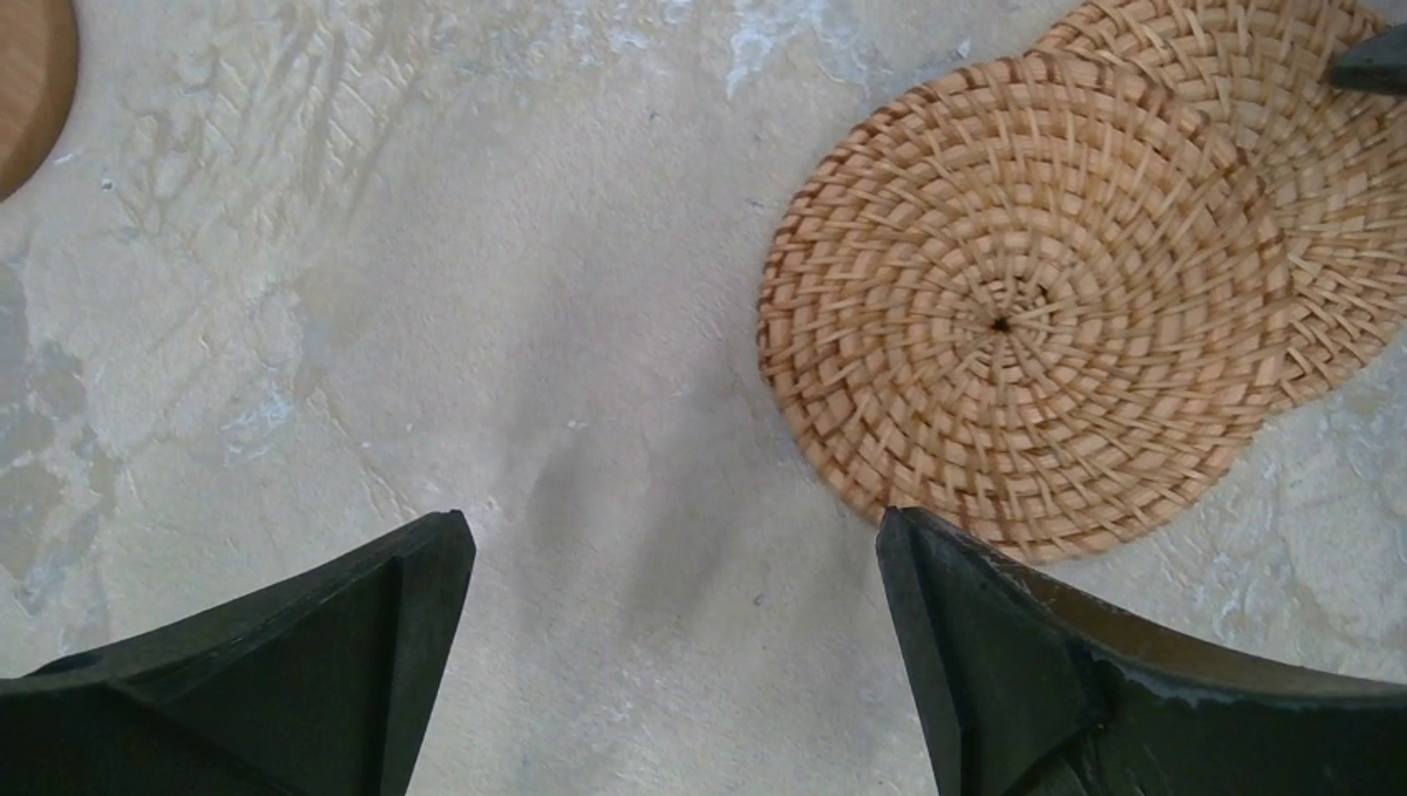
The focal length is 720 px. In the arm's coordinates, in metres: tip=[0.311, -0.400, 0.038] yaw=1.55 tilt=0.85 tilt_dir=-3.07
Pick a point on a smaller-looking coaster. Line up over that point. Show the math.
Smaller-looking coaster: at (1027, 281)
Going straight down, the gripper lands at: (690, 511)
Offset right in the image ≈ 0.076 m
Offset up in the image ≈ 0.054 m
Image right, in the arm's axes = (cos(yaw), sin(yaw)) = (cos(1.55), sin(1.55)) = (0.021, 1.000)
Image up, in the arm's axes = (-sin(yaw), cos(yaw)) = (-1.000, 0.021)
Move = offset right * image right + offset up * image up = 0.076 * (0.021, 1.000) + 0.054 * (-1.000, 0.021) = (-0.052, 0.077) m
New position = tip + move = (0.311, -0.400) + (-0.052, 0.077) = (0.259, -0.323) m
Length of the move = sqrt((-0.052)^2 + 0.077^2) = 0.093 m
Lined up before moving (within 0.02 m)? 0.093 >= 0.02, so no
